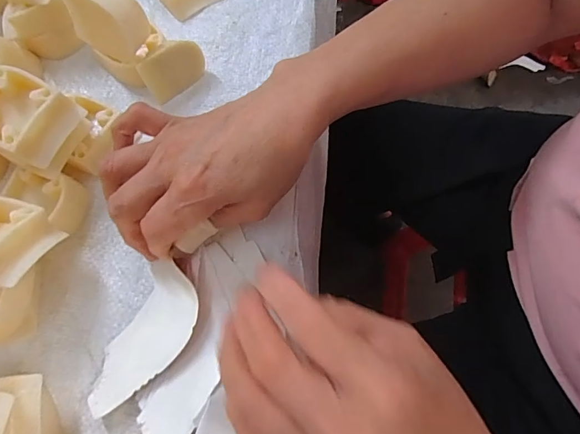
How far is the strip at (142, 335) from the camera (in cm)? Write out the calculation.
Edge pixels: (176, 265), (94, 418)
Real span ~ 9.8 cm
Span in pixels = sqrt((176 - 94)**2 + (418 - 265)**2) = 174 px
Focal length ~ 420 px
Depth = focal length * real span / span in pixels = 420 * 9.8 / 174 = 23.7 cm
